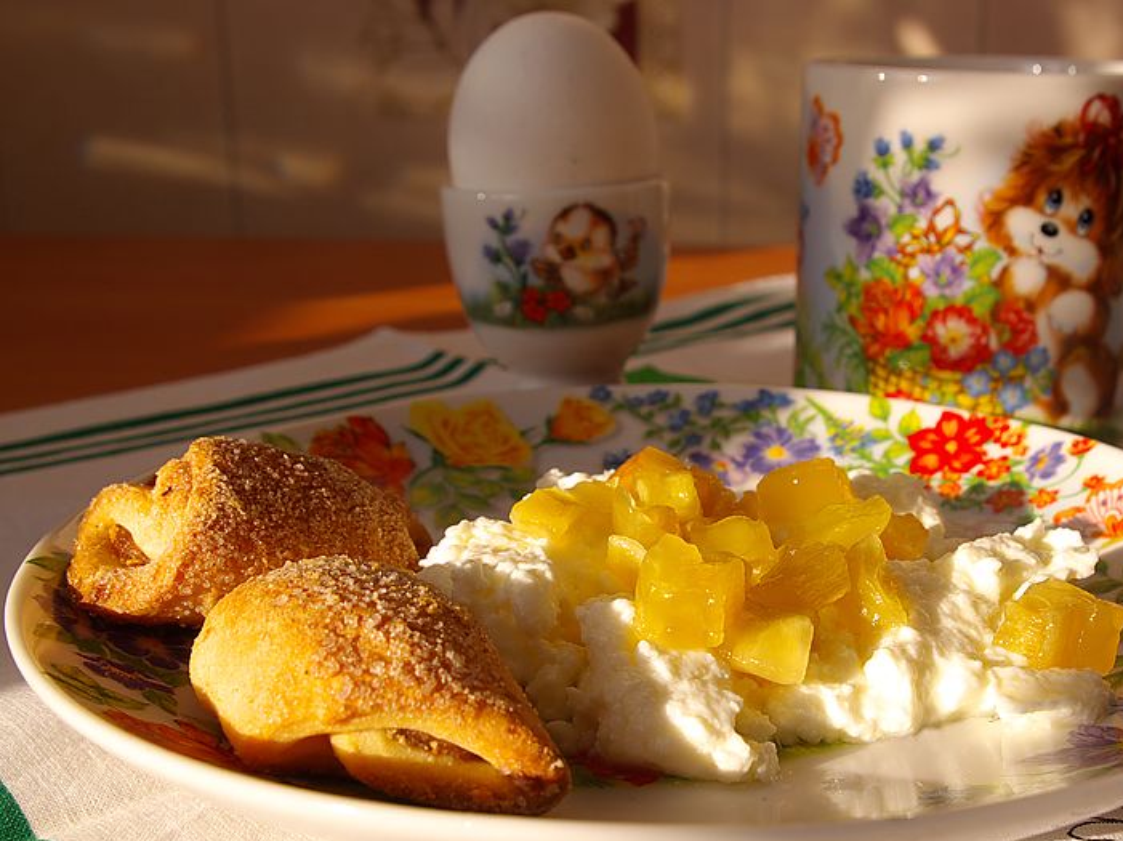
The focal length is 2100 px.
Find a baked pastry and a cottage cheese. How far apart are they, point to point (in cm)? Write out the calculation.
Baked pastry: at (374, 688), depth ~ 28.8 cm
Cottage cheese: at (753, 712), depth ~ 31.0 cm
Difference in the image plane ~ 5.3 cm
Depth difference = 31.0 - 28.8 = 2.2 cm
Straight-line distance = sqrt(difference in the image plane**2 + depth difference**2) = sqrt(5.3**2 + 2.2**2) = 5.7 cm
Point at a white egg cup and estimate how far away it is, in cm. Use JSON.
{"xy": [559, 274], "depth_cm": 49.2}
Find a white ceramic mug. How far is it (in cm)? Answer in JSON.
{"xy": [1008, 234], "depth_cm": 43.3}
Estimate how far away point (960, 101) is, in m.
0.428
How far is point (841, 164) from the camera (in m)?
0.449
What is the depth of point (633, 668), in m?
0.310
